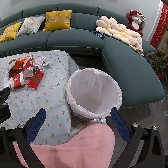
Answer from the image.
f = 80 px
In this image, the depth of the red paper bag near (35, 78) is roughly 324 mm.
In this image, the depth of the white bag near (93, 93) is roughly 528 mm.
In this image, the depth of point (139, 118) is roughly 810 mm.
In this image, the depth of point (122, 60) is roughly 704 mm.
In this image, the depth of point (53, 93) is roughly 331 mm.
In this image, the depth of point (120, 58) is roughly 718 mm.
